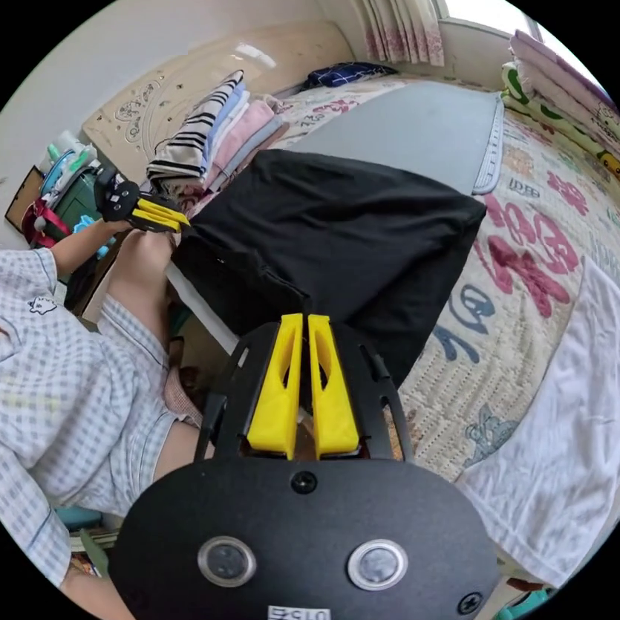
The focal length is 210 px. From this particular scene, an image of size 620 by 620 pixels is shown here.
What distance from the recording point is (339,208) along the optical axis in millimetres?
255

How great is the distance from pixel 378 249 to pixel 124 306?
18.68 inches

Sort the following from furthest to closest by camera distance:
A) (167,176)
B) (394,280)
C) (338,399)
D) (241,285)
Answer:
(167,176), (241,285), (394,280), (338,399)

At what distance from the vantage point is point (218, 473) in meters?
0.042

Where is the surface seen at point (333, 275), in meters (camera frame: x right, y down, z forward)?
(0.025, -0.037, 0.224)

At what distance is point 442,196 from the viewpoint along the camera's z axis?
0.220 metres

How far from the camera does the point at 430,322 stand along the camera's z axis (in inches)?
7.38

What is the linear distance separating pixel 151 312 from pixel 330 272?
39.9 centimetres

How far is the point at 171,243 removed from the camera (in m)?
0.436

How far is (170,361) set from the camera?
481mm

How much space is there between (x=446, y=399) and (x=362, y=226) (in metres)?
0.208

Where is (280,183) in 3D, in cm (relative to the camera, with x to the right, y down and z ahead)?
(-4.9, -21.3, 31.5)

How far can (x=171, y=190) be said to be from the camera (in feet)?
1.500

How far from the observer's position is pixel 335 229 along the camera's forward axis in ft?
0.819

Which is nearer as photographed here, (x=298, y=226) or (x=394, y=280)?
(x=394, y=280)

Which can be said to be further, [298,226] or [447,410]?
[298,226]

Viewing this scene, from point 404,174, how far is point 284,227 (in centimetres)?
19.4

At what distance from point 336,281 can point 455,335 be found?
134 mm

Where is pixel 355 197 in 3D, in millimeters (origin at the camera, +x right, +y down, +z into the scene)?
(60, -149, 254)

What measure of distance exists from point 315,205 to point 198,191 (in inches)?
15.06

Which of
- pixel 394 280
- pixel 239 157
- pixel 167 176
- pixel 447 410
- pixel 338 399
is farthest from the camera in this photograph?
pixel 239 157

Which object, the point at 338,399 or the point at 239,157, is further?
the point at 239,157

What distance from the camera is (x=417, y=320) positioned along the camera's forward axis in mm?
189
